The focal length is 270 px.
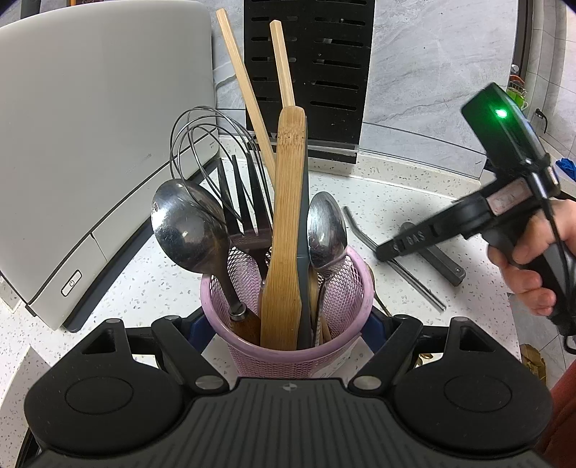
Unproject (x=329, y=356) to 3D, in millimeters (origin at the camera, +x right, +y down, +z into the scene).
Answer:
(18, 51, 110)

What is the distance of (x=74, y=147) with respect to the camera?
16.8 cm

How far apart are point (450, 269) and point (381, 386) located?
247 mm

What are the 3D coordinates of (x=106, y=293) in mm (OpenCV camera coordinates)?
(-192, 58, 238)

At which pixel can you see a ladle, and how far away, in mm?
[187,230], 119 mm

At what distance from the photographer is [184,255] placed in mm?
121

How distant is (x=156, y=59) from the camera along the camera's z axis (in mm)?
224

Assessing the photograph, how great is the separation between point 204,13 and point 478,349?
0.438m

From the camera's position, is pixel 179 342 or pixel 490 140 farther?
pixel 490 140

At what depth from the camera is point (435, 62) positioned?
10.61 inches

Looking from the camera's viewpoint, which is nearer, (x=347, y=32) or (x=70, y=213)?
(x=70, y=213)

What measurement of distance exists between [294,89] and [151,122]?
18.1cm

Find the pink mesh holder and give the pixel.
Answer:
(288, 363)

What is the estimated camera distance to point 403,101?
324mm

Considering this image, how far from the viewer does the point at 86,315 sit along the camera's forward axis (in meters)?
0.212

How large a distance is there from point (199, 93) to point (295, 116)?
29.2cm

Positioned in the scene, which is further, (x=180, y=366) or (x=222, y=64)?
(x=222, y=64)

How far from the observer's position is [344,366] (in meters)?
0.185

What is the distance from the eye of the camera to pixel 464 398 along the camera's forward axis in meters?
0.047
